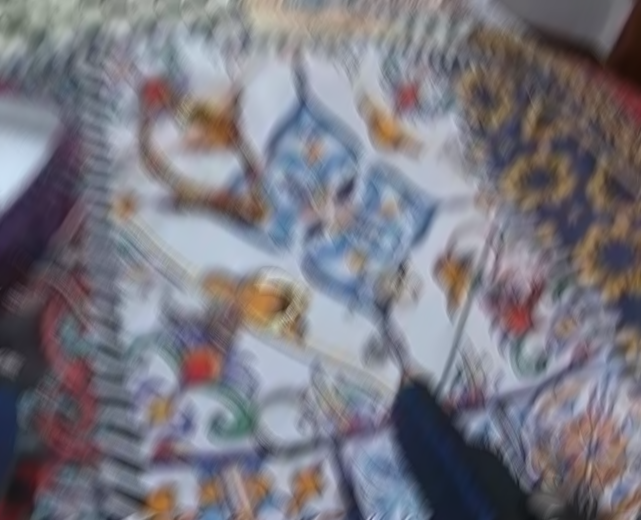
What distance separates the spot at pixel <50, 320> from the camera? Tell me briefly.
Looks like 16.1 cm.

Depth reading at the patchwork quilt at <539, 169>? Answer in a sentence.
It's about 28.7 cm away.

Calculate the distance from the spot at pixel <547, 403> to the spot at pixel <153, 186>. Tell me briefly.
Just about 18.3 cm.

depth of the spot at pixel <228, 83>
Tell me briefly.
About 24.8 cm from the camera.

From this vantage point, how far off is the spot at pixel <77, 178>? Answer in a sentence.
Its depth is about 20.4 cm.

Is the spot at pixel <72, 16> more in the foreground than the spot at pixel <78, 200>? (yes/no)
no

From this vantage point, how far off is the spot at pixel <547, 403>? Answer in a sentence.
The spot at pixel <547, 403> sits about 20.3 cm away.

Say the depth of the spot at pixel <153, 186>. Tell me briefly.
21.2 cm from the camera.

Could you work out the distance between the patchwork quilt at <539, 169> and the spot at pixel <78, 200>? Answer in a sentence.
It's about 23.7 cm.

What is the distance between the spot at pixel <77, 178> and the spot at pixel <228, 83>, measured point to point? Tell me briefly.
Roughly 8.7 cm.

